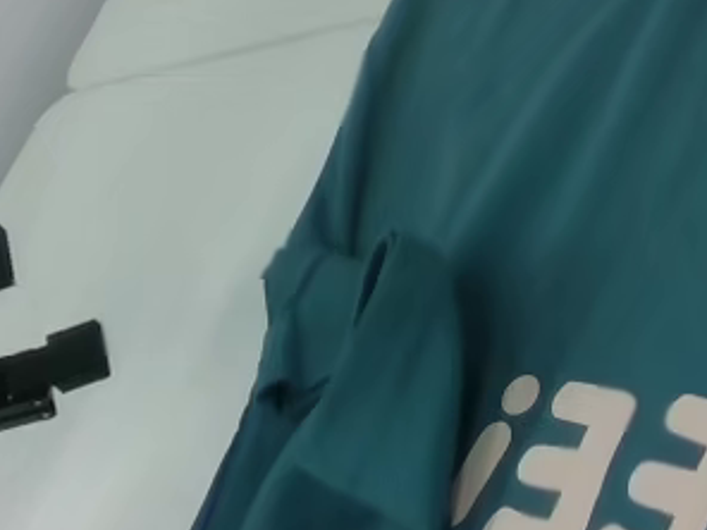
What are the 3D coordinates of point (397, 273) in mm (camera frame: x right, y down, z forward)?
(14, 3, 465)

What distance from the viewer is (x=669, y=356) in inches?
15.81

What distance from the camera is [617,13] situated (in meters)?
0.506

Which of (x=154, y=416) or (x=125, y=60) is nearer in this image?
(x=154, y=416)

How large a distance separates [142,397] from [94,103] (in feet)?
0.932

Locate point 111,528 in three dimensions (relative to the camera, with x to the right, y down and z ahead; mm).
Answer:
(-96, 104, 571)

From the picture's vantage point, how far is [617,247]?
1.446 feet

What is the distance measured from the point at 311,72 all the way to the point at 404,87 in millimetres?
86

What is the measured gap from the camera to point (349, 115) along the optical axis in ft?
1.932

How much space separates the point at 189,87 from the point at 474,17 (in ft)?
0.737

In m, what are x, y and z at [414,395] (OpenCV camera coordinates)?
(0.019, 0.040, 0.448)

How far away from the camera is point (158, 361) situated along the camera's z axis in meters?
0.617

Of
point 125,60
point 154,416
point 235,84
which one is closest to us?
point 154,416

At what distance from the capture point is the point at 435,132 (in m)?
0.548

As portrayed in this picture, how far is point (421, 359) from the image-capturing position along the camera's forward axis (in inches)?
17.91

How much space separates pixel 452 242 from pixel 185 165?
24.9cm

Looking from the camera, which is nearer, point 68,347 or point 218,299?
point 68,347

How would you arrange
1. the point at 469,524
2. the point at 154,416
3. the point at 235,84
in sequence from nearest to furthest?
the point at 469,524, the point at 154,416, the point at 235,84

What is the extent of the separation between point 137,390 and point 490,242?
0.204 m

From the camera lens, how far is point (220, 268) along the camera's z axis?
0.623 m

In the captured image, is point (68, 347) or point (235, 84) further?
point (235, 84)

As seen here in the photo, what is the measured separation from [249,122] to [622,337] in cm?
30.2

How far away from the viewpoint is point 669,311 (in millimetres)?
411
